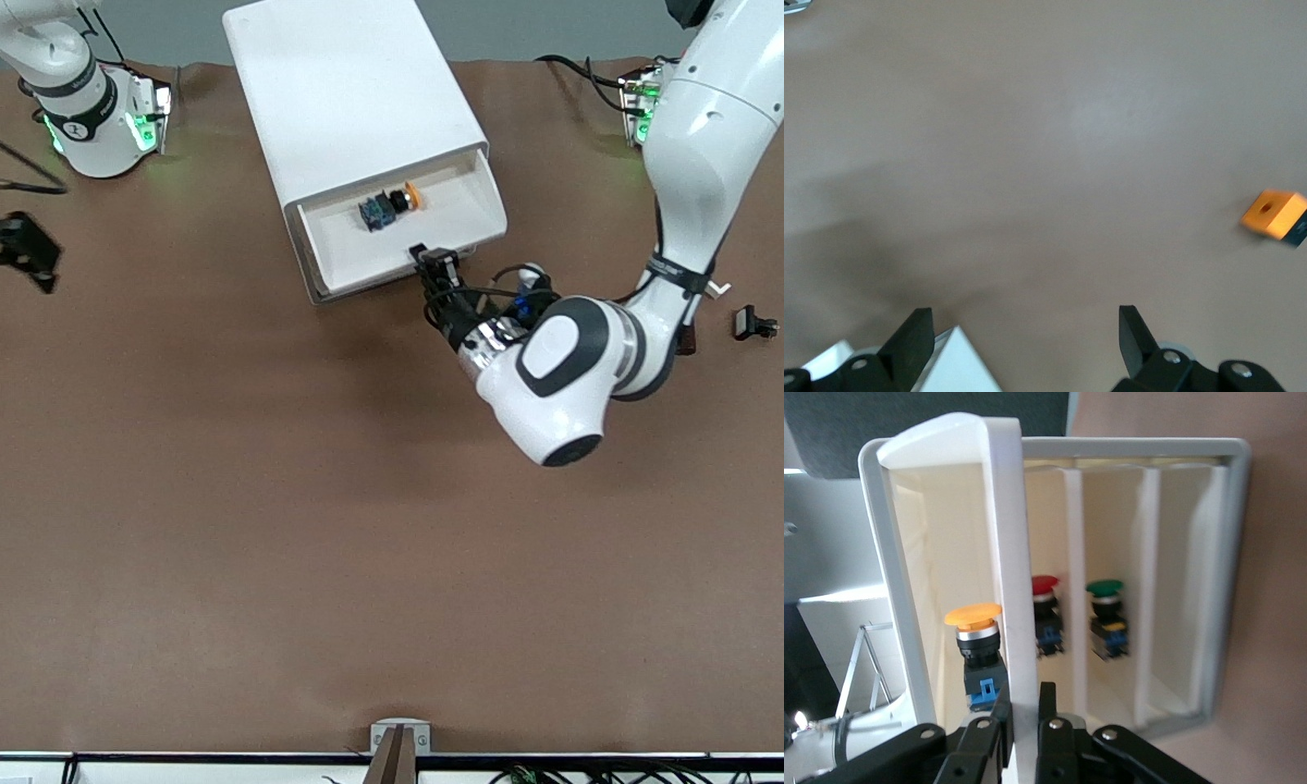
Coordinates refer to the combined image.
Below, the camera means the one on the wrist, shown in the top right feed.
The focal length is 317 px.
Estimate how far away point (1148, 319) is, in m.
0.621
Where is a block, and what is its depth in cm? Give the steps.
Location: (1272, 214)
Edge pixels: (1270, 237), (1285, 191)
Apparent span = sqrt((1285 - 1270)^2 + (237 - 191)^2) = 48 px
Physical span ≈ 8.4 cm
Depth = focal length * physical span / apparent span = 317 * 8.4 / 48 = 55.5 cm
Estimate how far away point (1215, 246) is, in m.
0.604
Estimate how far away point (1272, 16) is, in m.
0.557
